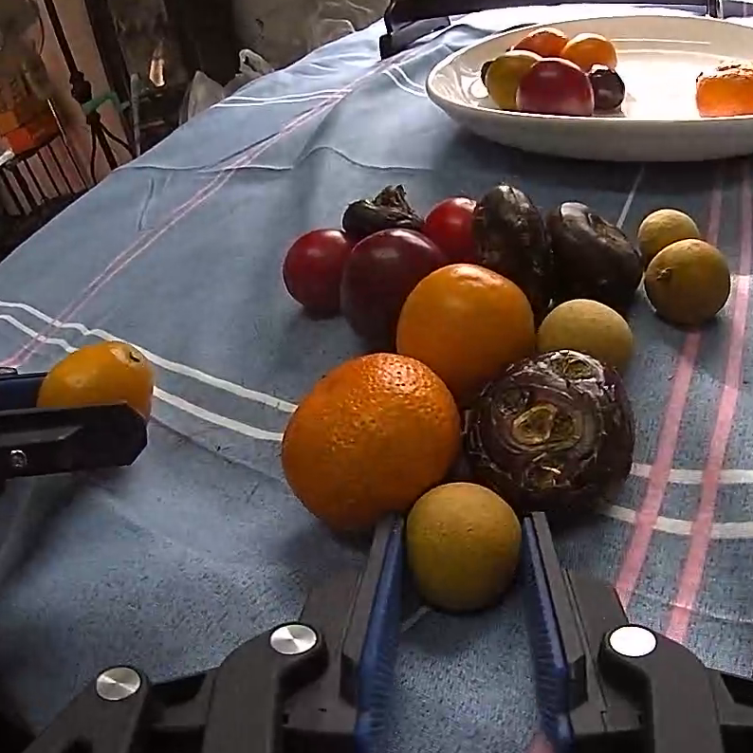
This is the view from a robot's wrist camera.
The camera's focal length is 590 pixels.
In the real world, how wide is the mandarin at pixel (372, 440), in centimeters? 4.3 cm
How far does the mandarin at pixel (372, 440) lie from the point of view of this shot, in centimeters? 12.1 cm
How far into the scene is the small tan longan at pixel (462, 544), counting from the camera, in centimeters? 11.3 cm
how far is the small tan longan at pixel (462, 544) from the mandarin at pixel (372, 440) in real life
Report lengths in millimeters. 29 mm
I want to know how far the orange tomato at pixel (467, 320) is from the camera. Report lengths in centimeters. 14.9 cm
